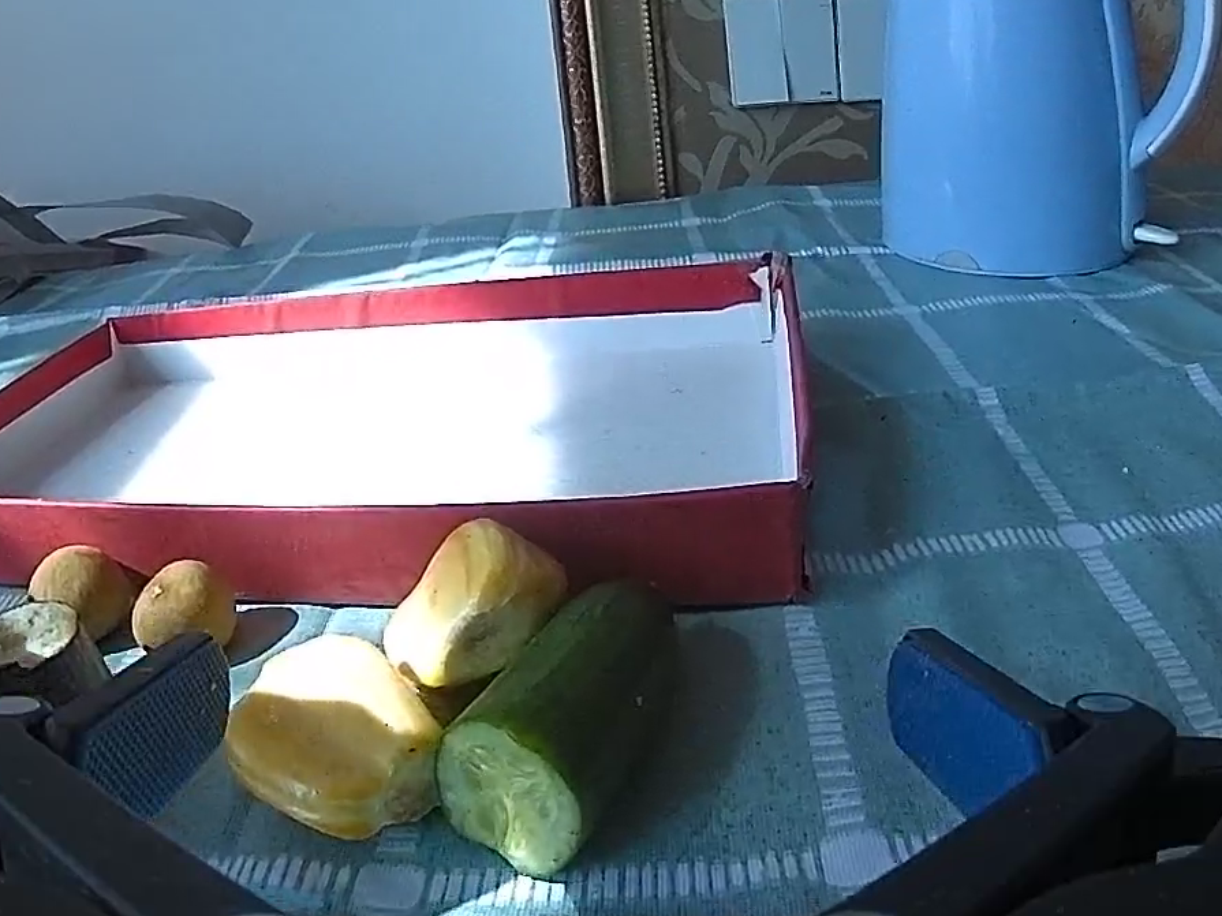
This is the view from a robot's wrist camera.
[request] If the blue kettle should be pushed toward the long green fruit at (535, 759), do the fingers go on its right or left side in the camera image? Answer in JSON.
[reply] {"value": "right"}
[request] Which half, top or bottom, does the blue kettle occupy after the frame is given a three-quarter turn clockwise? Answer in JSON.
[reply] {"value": "top"}
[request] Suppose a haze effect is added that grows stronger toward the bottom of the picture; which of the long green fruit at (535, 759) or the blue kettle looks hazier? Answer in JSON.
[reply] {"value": "the long green fruit"}
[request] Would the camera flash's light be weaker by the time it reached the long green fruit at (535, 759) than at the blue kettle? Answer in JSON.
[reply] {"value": "no"}
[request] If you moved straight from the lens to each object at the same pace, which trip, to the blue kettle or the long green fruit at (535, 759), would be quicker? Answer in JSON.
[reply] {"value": "the long green fruit"}
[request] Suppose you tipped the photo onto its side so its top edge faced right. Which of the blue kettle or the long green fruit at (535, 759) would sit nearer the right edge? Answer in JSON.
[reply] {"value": "the blue kettle"}
